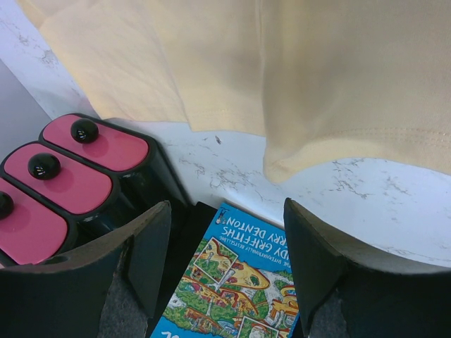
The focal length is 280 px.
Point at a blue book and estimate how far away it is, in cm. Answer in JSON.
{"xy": [235, 292], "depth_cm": 30.2}
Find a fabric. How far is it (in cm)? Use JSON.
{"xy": [337, 79], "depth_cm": 15.2}
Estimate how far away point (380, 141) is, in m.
0.166
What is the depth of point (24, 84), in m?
0.423
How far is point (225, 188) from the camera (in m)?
0.323
